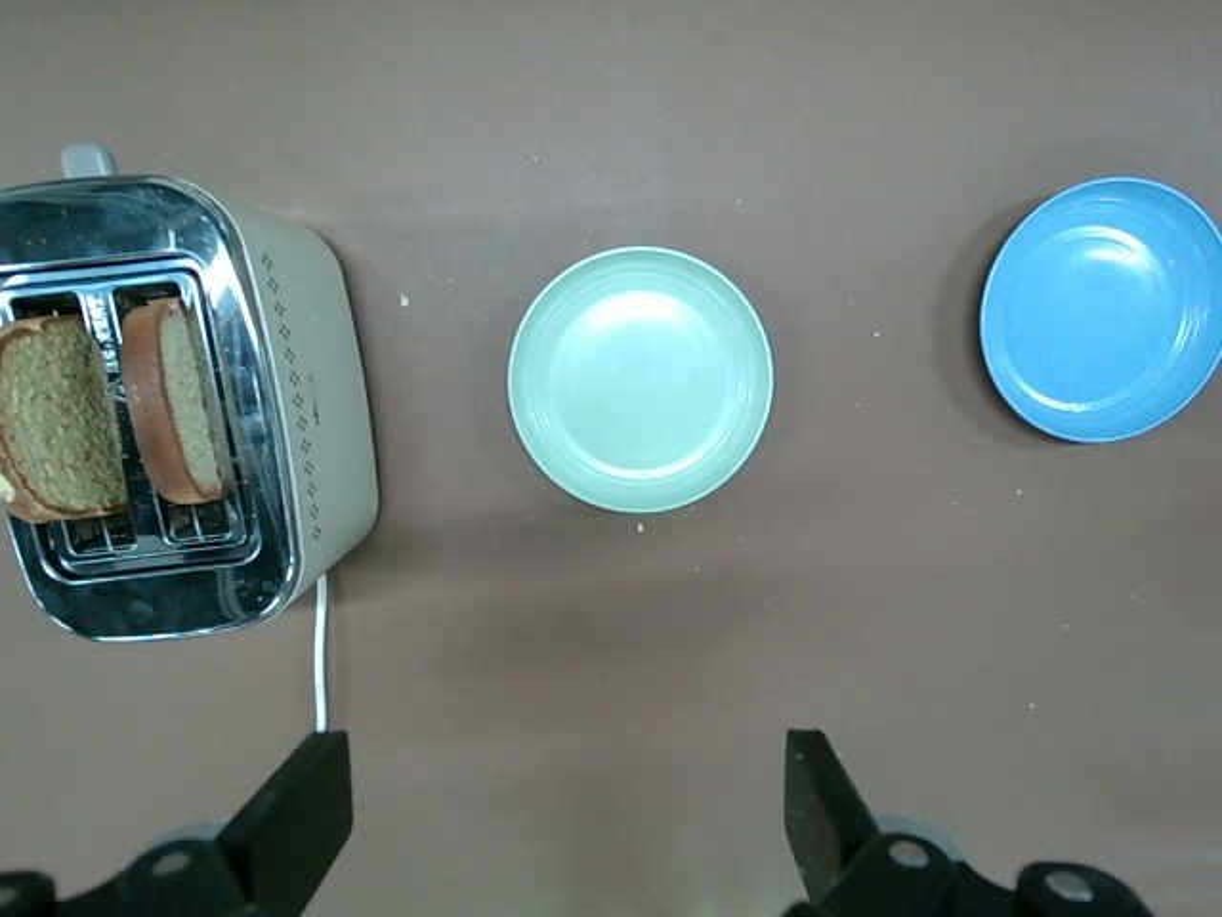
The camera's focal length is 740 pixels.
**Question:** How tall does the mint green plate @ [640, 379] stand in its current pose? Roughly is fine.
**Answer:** Roughly 2 cm

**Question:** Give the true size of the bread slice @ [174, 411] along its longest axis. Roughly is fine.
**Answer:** Roughly 10 cm

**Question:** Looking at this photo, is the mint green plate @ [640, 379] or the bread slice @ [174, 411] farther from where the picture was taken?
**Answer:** The mint green plate

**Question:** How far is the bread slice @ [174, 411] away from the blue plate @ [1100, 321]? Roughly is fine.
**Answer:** Roughly 63 cm

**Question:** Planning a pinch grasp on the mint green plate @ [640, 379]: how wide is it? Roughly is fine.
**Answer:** Roughly 20 cm

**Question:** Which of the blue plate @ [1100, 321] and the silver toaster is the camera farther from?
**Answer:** The blue plate

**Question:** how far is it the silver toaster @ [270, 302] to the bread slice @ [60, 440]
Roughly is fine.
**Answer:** Roughly 13 cm

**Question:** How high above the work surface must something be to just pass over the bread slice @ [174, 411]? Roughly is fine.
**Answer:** Roughly 23 cm

